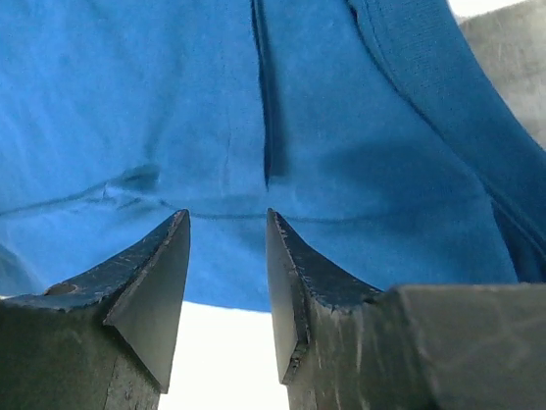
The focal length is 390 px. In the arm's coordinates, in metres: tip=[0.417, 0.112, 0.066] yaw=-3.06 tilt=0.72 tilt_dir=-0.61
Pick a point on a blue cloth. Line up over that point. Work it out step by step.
Blue cloth: pixel (113, 83)
Where the gripper would land: (283, 177)
Gap right in the picture ~ -0.116 m
Gap up in the picture ~ 0.031 m
Picture right, in the arm's axes = (cos(yaw), sin(yaw)) = (cos(-3.06), sin(-3.06)) = (-0.997, -0.082)
Picture up, in the arm's axes = (-sin(yaw), cos(yaw)) = (0.082, -0.997)
Move = gap right * picture right + gap up * picture up = -0.116 * (-0.997, -0.082) + 0.031 * (0.082, -0.997) = (0.118, -0.021) m
New position = tip + move = (0.417, 0.112) + (0.118, -0.021) = (0.535, 0.091) m
Distance to move = sqrt(0.118**2 + (-0.021)**2) = 0.120 m
Lined up before the move (within 0.02 m)? 0.120 >= 0.02, so no
